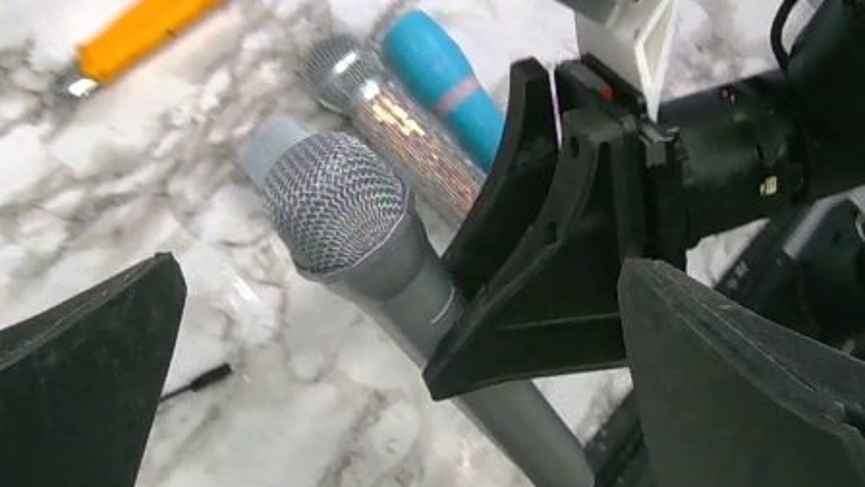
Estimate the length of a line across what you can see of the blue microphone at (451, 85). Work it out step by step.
Physical span ≈ 4.1 cm
Edge pixels: (427, 108), (471, 68)
Span in the image = √((471 − 427)² + (108 − 68)²) = 59 px
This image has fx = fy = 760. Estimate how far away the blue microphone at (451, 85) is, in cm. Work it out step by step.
Distance from the camera = focal length × physical span ÷ span in the image = 760 × 4.1 ÷ 59 = 52.8 cm
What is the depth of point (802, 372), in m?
0.088
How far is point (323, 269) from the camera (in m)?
0.252
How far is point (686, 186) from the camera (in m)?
0.261
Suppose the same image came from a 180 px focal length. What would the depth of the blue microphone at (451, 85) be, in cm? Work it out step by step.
Distance from the camera = focal length × physical span ÷ span in the image = 180 × 4.1 ÷ 59 = 12.5 cm
